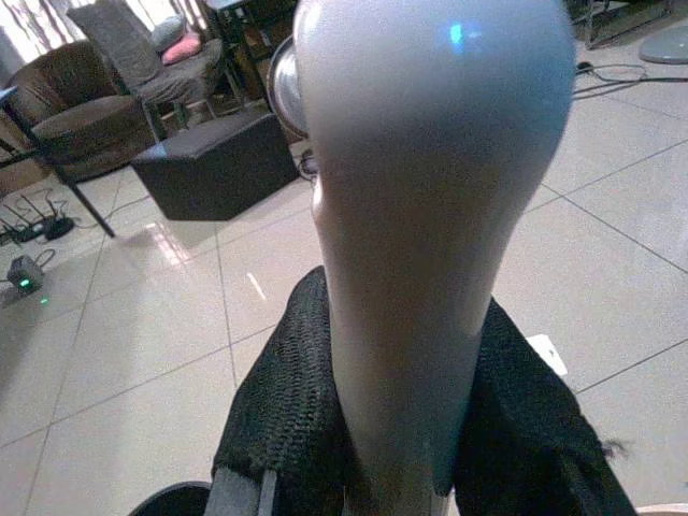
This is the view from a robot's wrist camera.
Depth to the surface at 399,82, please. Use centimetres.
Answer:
The depth is 4.9 cm.
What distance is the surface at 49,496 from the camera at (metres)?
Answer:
Approximately 1.024 m.
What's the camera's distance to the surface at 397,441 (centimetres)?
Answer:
It's 6.0 cm away.
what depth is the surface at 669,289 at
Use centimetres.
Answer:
Depth: 95.3 cm.
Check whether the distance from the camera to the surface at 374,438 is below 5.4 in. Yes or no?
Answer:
Yes.
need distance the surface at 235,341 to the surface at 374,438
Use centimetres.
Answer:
approx 121.5 cm
